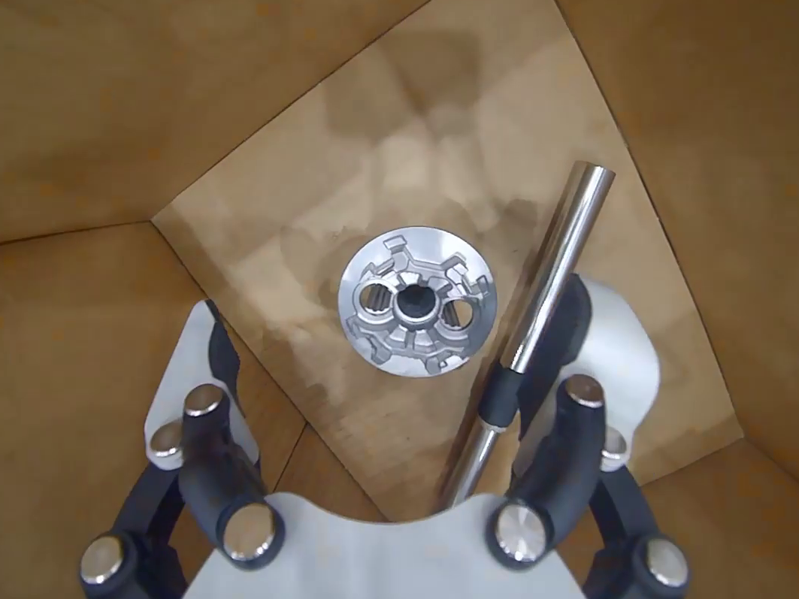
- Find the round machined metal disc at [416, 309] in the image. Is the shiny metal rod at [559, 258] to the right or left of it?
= right
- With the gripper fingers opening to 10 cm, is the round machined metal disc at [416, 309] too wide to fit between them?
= No.
